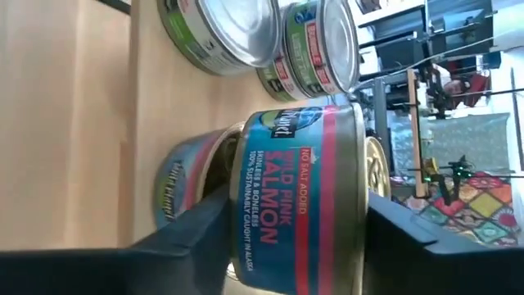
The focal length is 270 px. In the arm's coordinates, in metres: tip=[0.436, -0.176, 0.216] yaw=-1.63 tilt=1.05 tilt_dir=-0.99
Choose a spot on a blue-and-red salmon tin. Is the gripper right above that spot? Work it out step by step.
Blue-and-red salmon tin: at (299, 197)
Where the gripper would land: (78, 194)
Error right in the image ~ -0.021 m (measured parallel to the ground, though from here the point appears right of the landing spot)
Error up in the image ~ -0.001 m
Image right, in the arm's axes = (cos(yaw), sin(yaw)) = (cos(-1.63), sin(-1.63)) = (-0.059, -0.998)
Image up, in the arm's axes = (-sin(yaw), cos(yaw)) = (0.998, -0.059)
Move = error right * image right + error up * image up = -0.021 * (-0.059, -0.998) + (-0.001) * (0.998, -0.059) = (0.000, 0.021) m
Target = tip + move = (0.436, -0.176) + (0.000, 0.021) = (0.436, -0.155) m
Distance to move = sqrt(0.000**2 + 0.021**2) = 0.021 m
Lined up (within 0.02 m)? 0.021 >= 0.02, so no
